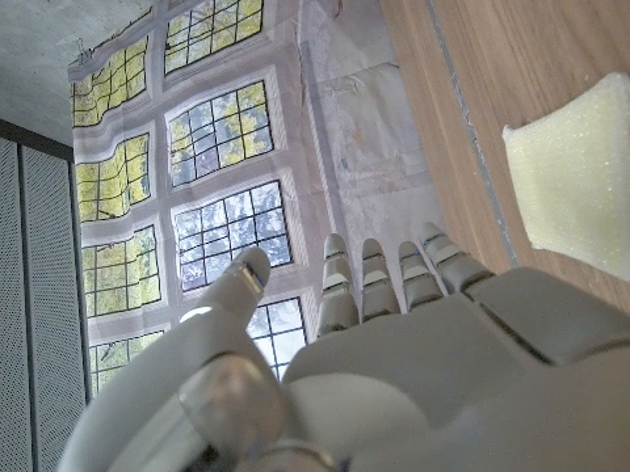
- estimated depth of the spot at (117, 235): 31 inches
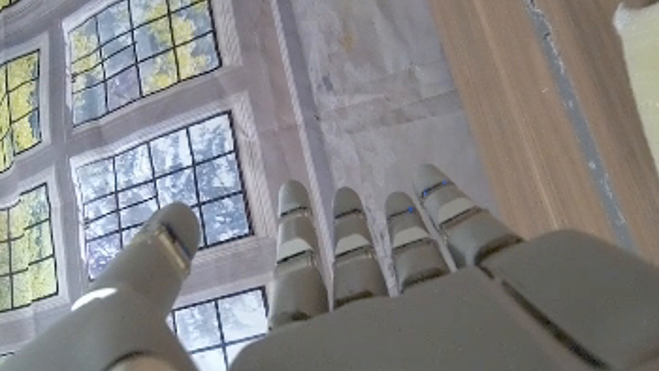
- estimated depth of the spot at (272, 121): 23 inches
